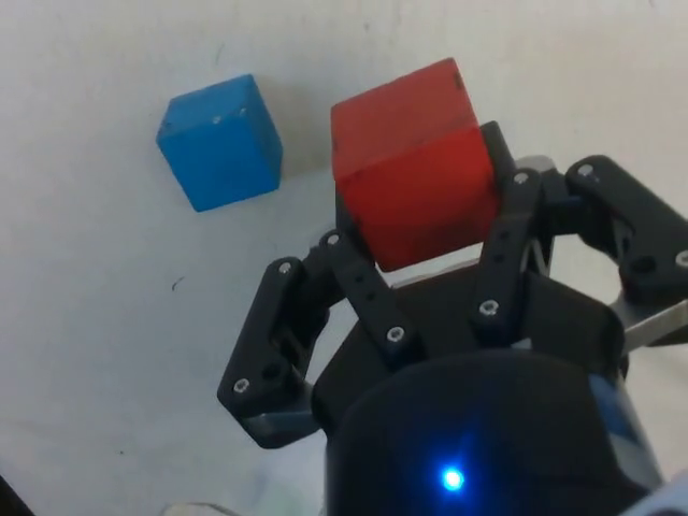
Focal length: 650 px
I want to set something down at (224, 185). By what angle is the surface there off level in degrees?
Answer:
0°.
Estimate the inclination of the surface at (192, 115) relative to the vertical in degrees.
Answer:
0°.
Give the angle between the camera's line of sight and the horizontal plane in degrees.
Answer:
52°.
